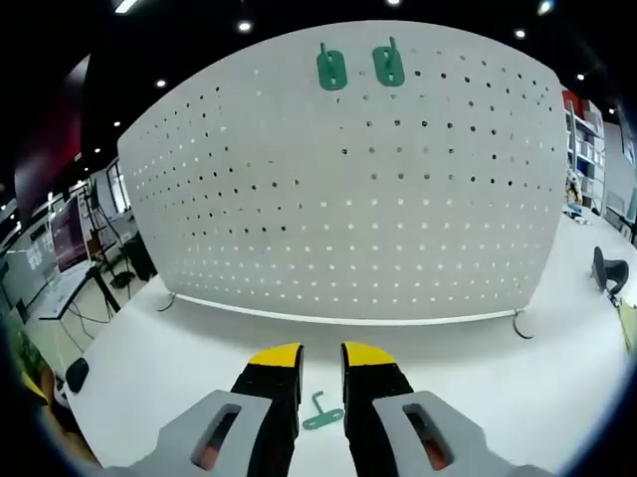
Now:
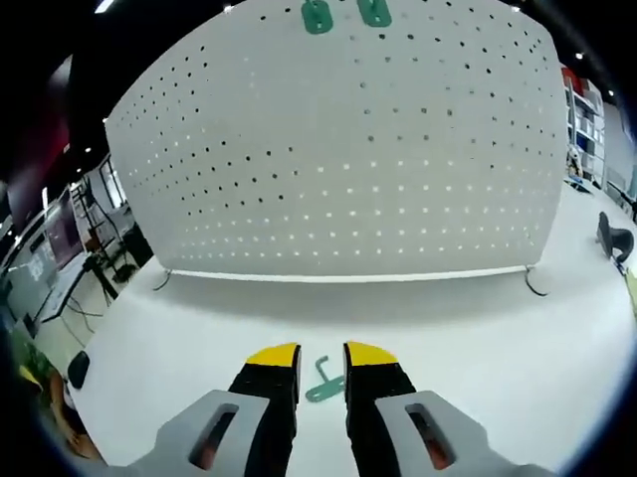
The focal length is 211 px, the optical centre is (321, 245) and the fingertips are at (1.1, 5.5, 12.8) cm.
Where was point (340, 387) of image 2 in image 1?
[333, 418]
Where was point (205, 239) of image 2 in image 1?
[207, 260]
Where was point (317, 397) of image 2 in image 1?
[312, 426]
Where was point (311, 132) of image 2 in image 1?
[316, 168]
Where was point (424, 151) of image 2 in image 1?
[424, 191]
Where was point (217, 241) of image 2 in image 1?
[219, 264]
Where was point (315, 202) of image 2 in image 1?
[316, 234]
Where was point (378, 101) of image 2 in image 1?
[383, 143]
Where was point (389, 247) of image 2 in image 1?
[385, 282]
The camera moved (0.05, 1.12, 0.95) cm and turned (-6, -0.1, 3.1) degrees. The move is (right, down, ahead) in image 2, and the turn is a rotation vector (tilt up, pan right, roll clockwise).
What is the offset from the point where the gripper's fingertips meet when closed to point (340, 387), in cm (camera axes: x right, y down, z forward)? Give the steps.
In image 1: (333, 418)
Lens distortion: too large to triangulate
Depth: about 15.6 cm
Right of the camera: about 1.6 cm
Down from the camera: about 12.5 cm
Offset = (right, down, depth) - fingertips = (1.6, 12.5, 15.6) - (1.1, 5.5, 12.8) = (0.5, 7.0, 2.8) cm
Between the fingers? no
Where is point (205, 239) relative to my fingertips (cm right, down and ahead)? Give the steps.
In image 1: (207, 260)
Lens distortion: too large to triangulate
Depth: about 28.8 cm
Right of the camera: about -17.8 cm
Down from the camera: about -0.9 cm
Offset = (right, down, depth) - fingertips = (-17.8, -0.9, 28.8) - (1.1, 5.5, 12.8) = (-18.9, -6.4, 16.0) cm
Between the fingers? no
